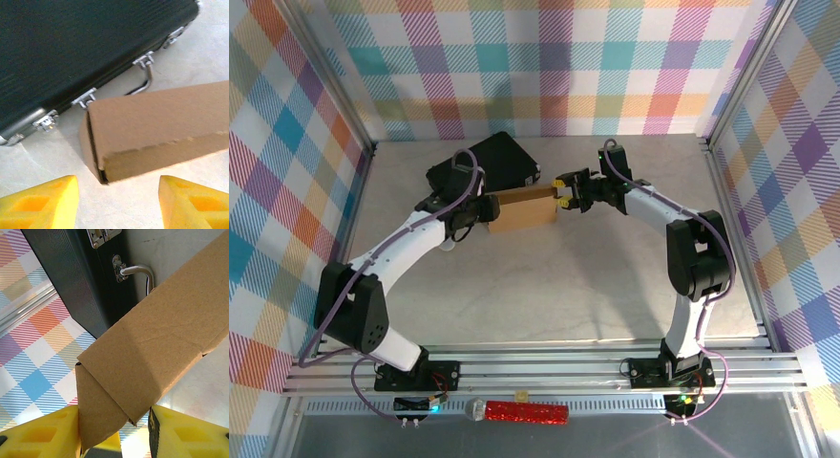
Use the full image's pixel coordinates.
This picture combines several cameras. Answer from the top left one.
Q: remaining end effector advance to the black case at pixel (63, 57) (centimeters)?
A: 12.3cm.
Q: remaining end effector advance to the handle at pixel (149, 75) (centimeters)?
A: 18.5cm.
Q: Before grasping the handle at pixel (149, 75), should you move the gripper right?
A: Yes.
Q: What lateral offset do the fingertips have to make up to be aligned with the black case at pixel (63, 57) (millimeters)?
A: Left: 54mm.
